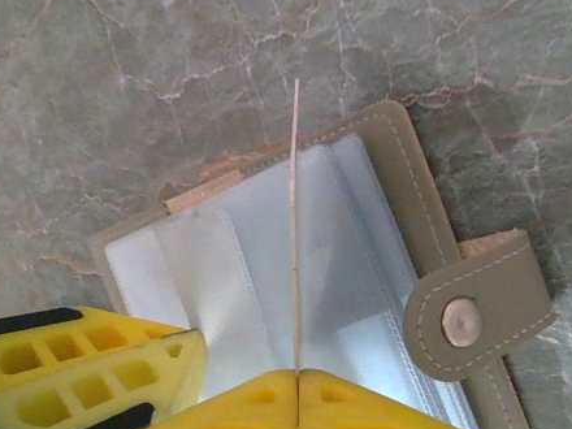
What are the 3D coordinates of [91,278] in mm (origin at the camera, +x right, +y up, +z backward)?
(-93, -31, -245)

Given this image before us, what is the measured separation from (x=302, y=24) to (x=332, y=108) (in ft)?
0.082

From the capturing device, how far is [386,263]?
12.9 centimetres

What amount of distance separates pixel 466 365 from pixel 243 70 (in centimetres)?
10.7

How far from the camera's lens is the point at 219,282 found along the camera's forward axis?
0.500ft

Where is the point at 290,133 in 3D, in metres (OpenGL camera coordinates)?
(0.001, 0.024, -0.153)

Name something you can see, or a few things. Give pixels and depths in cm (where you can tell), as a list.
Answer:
- credit card (295, 221)
- card holder (412, 169): 13.2 cm

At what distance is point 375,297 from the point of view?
129mm

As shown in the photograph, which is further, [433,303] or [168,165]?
[168,165]

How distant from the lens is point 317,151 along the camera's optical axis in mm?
131

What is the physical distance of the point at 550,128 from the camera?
0.360 ft

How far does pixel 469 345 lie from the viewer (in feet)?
0.313

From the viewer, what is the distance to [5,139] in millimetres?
261

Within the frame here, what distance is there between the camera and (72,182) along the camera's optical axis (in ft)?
0.766

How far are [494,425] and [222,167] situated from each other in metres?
0.112

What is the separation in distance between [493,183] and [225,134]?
0.087 m

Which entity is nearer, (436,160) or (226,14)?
(436,160)

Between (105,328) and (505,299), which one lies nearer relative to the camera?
(505,299)
